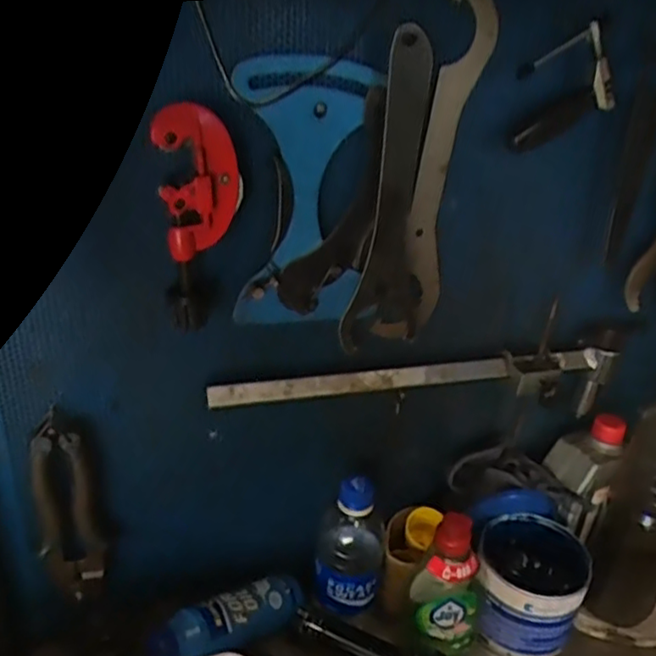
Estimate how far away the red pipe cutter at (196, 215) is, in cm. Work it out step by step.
Edge pixels: (176, 102), (199, 328)
Actual size across the view ≈ 15.6 cm
Size in pixels = √((199 − 176)² + (328 − 102)²) = 227 px
Focal length ≈ 650 px
Depth = focal length × actual size ÷ size in pixels = 650 × 15.6 ÷ 227 = 44.7 cm
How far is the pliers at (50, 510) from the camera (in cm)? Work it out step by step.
Edge pixels: (55, 408), (77, 600)
Actual size across the view ≈ 15.7 cm
Size in pixels = √((77 − 55)² + (600 − 408)²) = 193 px
Depth = focal length × actual size ÷ size in pixels = 650 × 15.7 ÷ 193 = 52.9 cm
